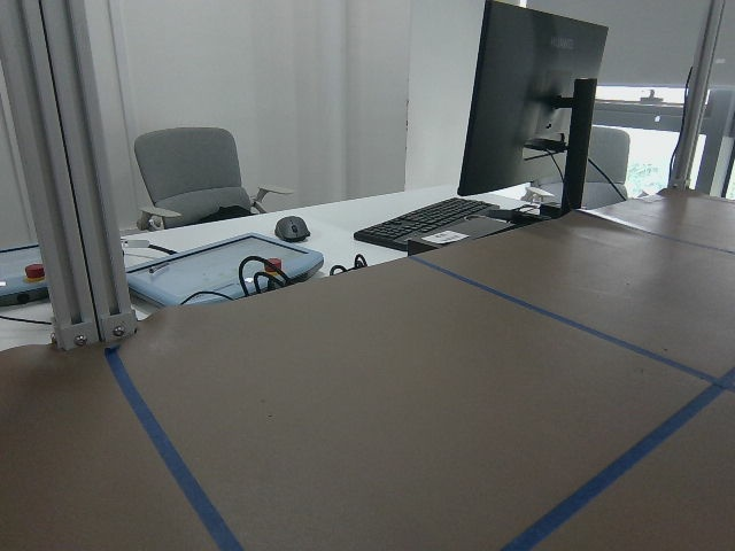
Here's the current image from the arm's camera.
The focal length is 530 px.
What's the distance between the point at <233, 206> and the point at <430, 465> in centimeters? Roughly 197.4 centimetres.
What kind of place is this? An office or lab workspace
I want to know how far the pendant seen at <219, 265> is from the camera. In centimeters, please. Roughly 91.2 centimetres.
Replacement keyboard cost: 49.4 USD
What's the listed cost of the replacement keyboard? 49.4 USD
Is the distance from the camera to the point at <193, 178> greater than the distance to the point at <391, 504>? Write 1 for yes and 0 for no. 1
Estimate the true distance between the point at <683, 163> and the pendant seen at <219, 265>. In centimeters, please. Roughly 99.0 centimetres.
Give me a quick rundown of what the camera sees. A brown work surface marked with blue lines fills the foreground, with a metal profile post standing at the left. Behind it is a white desk with a monitor, keyboard, mouse and light blue panels with red buttons. Grey office chairs, white curtains or panels and a bright window are in the background.
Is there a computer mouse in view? Yes, there's a dark mouse on the white desk.
